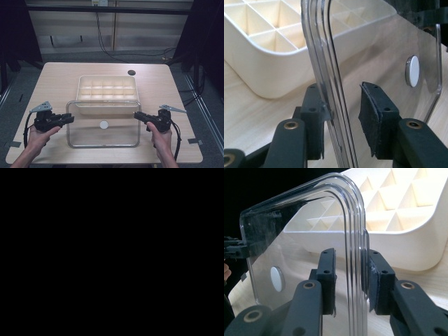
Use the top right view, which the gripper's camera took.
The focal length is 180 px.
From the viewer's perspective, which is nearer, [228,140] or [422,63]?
[228,140]

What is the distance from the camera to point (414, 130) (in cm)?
6.8

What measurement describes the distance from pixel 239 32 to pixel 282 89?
0.073m

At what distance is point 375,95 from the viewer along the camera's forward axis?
89 millimetres

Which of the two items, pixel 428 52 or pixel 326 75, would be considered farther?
pixel 428 52

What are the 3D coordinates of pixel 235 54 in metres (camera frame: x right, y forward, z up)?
(-0.105, 0.180, 0.031)

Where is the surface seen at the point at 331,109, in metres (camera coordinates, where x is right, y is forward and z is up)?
(-0.002, 0.084, -0.012)

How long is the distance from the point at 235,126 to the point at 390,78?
0.173m

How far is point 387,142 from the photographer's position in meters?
0.079

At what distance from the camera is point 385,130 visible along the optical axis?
7.7 centimetres

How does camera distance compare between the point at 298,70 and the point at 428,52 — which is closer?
the point at 298,70

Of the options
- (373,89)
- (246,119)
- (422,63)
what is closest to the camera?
(373,89)

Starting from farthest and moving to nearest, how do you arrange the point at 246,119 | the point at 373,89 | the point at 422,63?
1. the point at 422,63
2. the point at 246,119
3. the point at 373,89

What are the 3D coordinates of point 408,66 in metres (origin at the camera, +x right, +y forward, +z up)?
(0.094, 0.236, 0.023)

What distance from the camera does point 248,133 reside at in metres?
0.172

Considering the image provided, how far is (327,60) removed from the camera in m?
0.075

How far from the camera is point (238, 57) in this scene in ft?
0.591

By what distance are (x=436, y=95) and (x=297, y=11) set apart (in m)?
0.279

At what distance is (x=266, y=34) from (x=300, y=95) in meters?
0.084

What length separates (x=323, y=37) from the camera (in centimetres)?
7.3

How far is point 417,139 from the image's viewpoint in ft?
0.206

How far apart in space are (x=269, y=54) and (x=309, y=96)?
0.076 metres

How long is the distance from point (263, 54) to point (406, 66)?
0.585 ft
